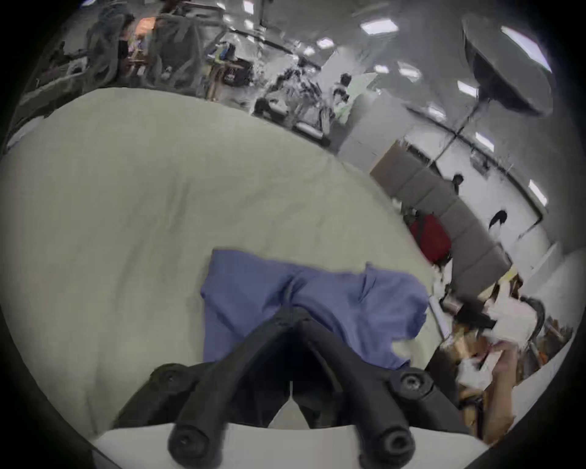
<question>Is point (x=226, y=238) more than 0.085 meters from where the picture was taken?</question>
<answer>yes</answer>
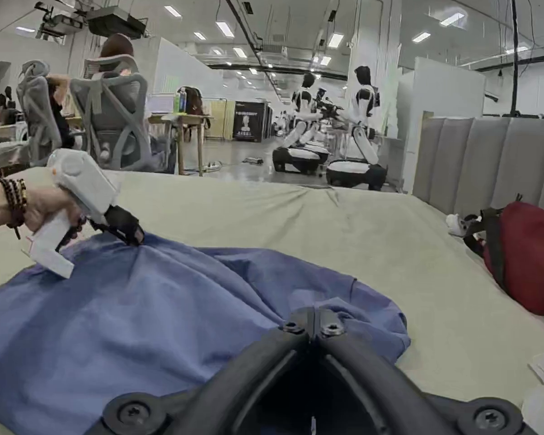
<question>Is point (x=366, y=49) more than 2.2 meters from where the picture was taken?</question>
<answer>yes</answer>
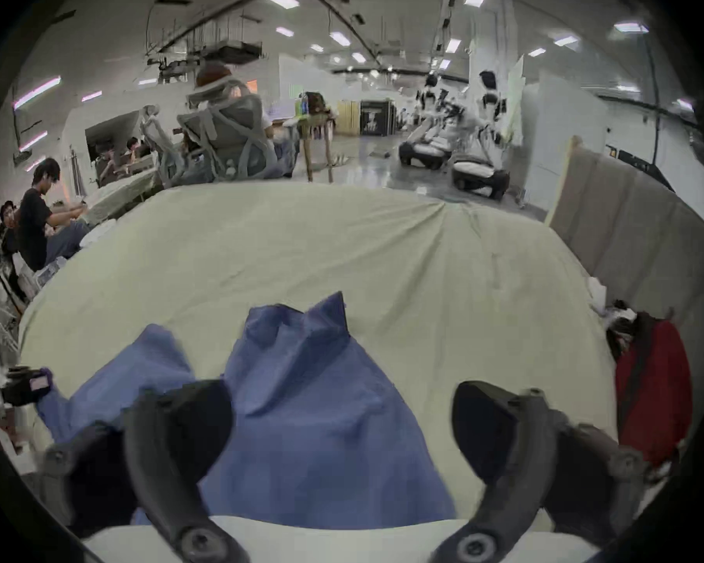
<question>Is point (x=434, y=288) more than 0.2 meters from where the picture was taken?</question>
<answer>yes</answer>
